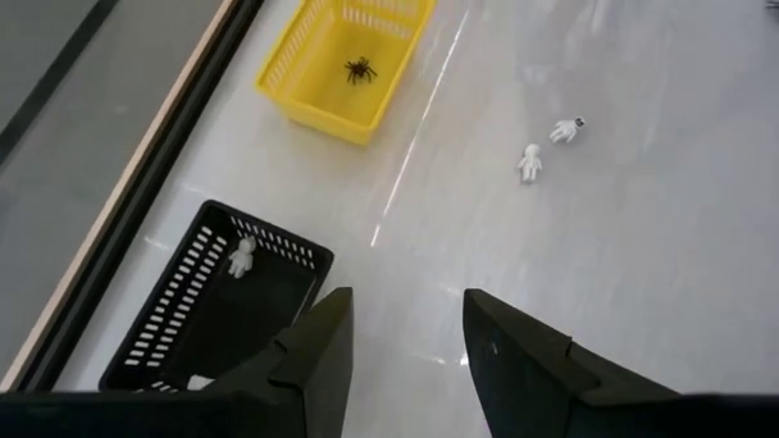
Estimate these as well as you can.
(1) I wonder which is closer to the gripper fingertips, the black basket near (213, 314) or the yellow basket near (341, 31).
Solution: The black basket
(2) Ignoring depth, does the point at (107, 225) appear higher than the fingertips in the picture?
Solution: Yes
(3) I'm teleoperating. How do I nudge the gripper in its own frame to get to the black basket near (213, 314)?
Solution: 145 mm to the left, 126 mm down, 207 mm forward
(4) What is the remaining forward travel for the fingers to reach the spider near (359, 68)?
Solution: 349 mm
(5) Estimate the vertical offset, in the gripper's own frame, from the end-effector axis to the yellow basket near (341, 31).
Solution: 108 mm up
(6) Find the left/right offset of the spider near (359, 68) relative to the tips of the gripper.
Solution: 25 mm to the left
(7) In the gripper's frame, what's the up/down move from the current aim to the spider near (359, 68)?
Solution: 71 mm up
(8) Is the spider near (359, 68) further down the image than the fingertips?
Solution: No
